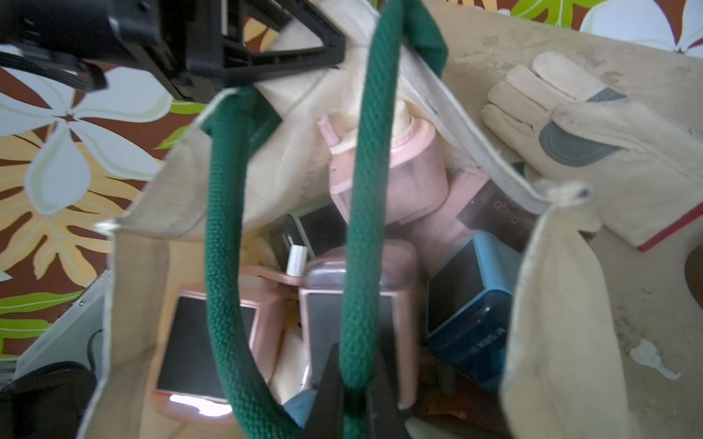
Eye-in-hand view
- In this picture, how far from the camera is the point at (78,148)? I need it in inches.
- about 14.1 in
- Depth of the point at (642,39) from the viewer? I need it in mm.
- about 327 mm
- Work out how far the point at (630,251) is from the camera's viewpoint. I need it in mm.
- about 240 mm
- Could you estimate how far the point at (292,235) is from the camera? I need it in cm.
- about 18.8 cm
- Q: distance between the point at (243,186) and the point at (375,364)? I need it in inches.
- about 3.6 in
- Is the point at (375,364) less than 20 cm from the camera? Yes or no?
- yes
